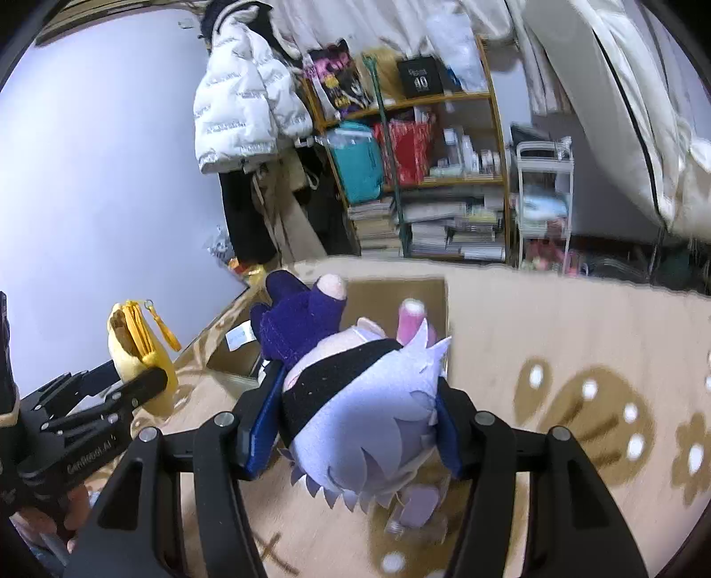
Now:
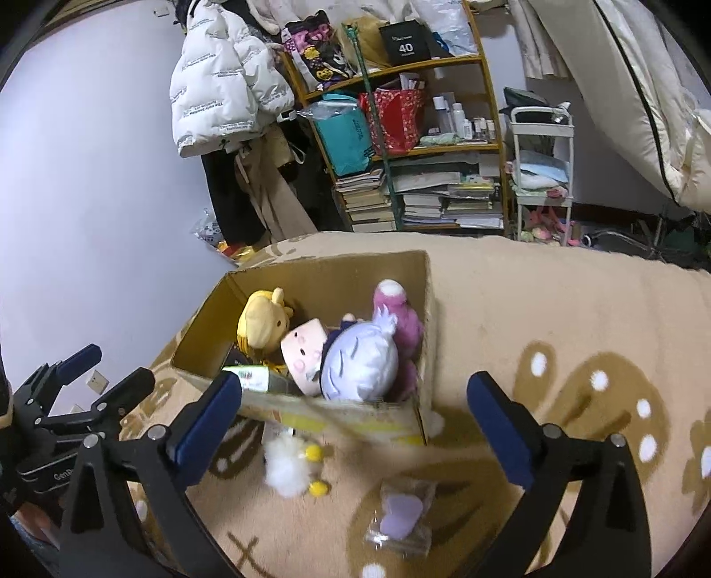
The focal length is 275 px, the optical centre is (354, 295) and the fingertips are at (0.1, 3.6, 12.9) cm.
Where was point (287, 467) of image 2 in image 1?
[318, 463]
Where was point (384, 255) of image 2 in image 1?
[411, 280]
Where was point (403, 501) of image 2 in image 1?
[421, 493]
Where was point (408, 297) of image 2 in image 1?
[427, 317]
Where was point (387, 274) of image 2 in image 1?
[410, 297]
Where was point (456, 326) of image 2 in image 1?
[464, 343]
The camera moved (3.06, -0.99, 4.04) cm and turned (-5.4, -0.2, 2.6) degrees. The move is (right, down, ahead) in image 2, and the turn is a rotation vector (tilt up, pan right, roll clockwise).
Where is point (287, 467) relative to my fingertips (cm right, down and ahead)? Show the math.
Same point in image 1: (318, 463)
Lens distortion: too large to triangulate
Depth by eye ≈ 20.0 cm
Right of the camera ≈ -5.8 cm
Down from the camera ≈ 14.9 cm
Offset = (right, down, depth) - fingertips = (-5.8, 14.9, 20.0) - (0.1, 3.6, 12.9) = (-5.9, 11.3, 7.1) cm
Is that point where the fingertips would close? no
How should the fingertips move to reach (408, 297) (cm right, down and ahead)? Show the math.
Same point in image 1: (427, 317)
Lens distortion: small
Without the rotation = (427, 317) rotated by (5.4, 0.2, -2.6) degrees = (428, 288)
Disparity in x = 428 - 408 = 20 px
Pixels from centre = 428 - 354 = 74 px
Depth = (focal length × move right - pixels from centre × move ahead) / disparity = (275 × 3.06 - 74 × 4.04) / 20 = (841.5 - 298.96) / 20 = 542.54 / 20 = 27.1 cm
Right of the camera = (x - centre x) × depth / focal length = (408 - 354) × 27.1 / 275 = 5.3 cm
Down from the camera = (y - centre y) × depth / focal length = (297 - 295) × 27.1 / 275 = 0.2 cm
Offset = (right, down, depth) - fingertips = (5.3, 0.2, 27.1) - (0.1, 3.6, 12.9) = (5.2, -3.4, 14.2) cm
Is that point where the fingertips would close? no
